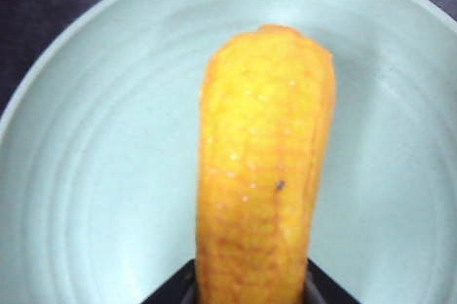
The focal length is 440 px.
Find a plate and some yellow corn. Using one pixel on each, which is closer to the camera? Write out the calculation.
Plate: pixel (433, 221), depth ≈ 17.2 cm
Yellow corn: pixel (268, 86), depth ≈ 10.3 cm
Compare the depths: 10.3 < 17.2
Answer: yellow corn
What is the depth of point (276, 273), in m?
0.104
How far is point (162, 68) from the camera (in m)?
0.174
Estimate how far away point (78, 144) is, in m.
0.173
